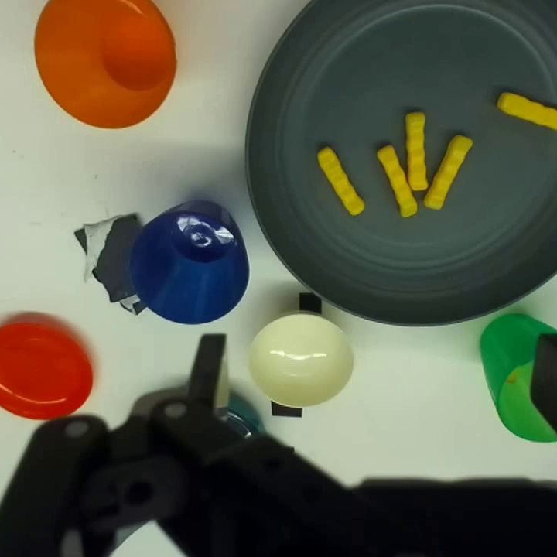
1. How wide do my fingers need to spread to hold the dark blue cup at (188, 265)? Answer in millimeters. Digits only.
79
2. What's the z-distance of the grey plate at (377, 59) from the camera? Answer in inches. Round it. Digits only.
15
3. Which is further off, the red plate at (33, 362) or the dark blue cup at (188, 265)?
red plate
